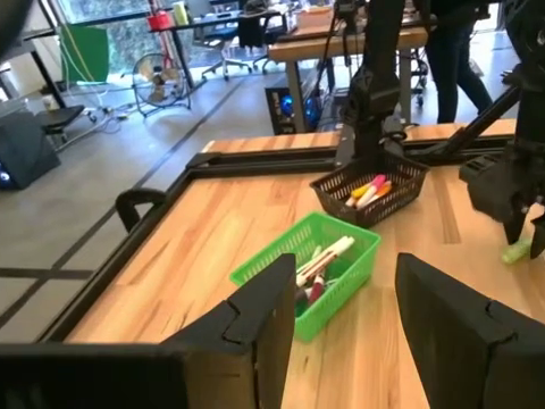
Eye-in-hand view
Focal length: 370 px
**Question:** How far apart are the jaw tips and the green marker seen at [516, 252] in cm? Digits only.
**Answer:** 41.3

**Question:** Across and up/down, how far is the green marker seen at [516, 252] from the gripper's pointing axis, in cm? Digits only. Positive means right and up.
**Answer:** (23.5, -14.8)

